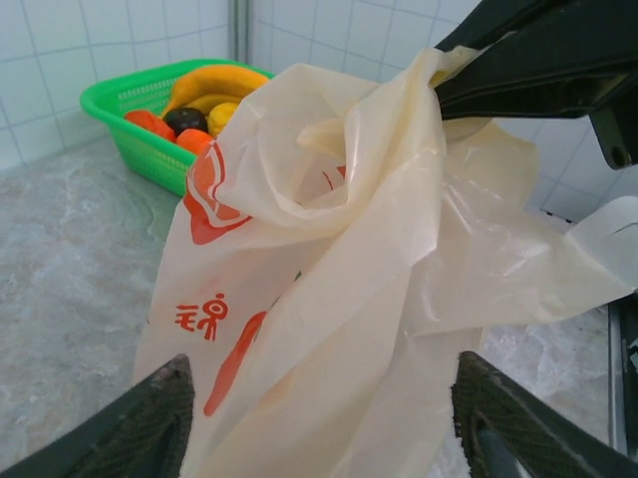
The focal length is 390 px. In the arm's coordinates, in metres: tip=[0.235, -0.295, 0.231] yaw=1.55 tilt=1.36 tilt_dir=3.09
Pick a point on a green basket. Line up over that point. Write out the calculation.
Green basket: at (150, 154)
Spot straight below the gripper: below the picture
Error right in the picture ≈ -0.183 m
Error up in the picture ≈ 0.364 m
Picture right, in the arm's axes = (cos(yaw), sin(yaw)) = (cos(1.55), sin(1.55)) = (0.021, 1.000)
Picture up, in the arm's axes = (-sin(yaw), cos(yaw)) = (-1.000, 0.021)
Move = error right × picture right + error up × picture up = -0.183 × (0.021, 1.000) + 0.364 × (-1.000, 0.021) = (-0.368, -0.175) m
Target = tip + move = (0.235, -0.295) + (-0.368, -0.175) = (-0.133, -0.470) m
Length of the move = √((-0.368)² + (-0.175)²) = 0.407 m
Lined up already (within 0.02 m)? 0.407 ≥ 0.02, so no
